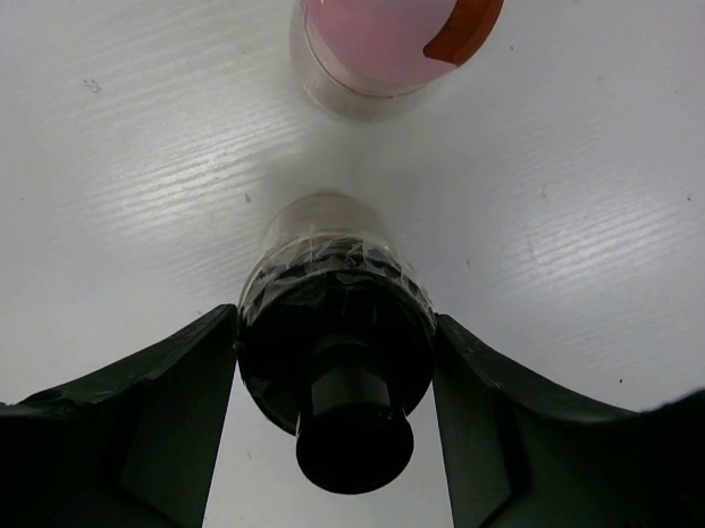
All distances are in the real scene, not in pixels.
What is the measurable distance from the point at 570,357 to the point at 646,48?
16.0cm

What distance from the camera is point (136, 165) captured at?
0.205 metres

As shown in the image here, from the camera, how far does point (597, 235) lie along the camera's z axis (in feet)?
0.759

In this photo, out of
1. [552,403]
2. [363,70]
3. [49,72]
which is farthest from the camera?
[49,72]

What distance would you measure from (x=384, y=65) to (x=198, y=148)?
0.129m

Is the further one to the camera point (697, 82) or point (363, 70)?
point (697, 82)

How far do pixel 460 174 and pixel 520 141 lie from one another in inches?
1.28

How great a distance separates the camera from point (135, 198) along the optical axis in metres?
0.209

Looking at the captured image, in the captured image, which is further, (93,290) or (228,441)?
(228,441)

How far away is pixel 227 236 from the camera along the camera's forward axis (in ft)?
0.715

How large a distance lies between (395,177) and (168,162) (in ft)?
0.349

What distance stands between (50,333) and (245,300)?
16.1cm

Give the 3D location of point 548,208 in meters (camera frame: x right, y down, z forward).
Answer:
(0.099, -0.028, 0.225)

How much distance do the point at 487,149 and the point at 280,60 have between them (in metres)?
0.104

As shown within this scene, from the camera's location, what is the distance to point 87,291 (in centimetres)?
22.1

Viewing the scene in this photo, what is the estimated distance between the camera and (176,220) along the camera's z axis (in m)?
0.214

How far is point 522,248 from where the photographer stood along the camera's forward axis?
9.07 inches

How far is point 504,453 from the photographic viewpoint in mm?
75

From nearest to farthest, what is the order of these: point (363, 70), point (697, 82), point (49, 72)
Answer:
1. point (363, 70)
2. point (49, 72)
3. point (697, 82)

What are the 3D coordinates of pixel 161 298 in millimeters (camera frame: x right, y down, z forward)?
(-96, 17, 224)

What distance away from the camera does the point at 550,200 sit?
224 mm

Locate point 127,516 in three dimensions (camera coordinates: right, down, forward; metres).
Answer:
(-0.040, 0.045, 0.078)

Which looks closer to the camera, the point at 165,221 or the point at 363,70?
the point at 363,70
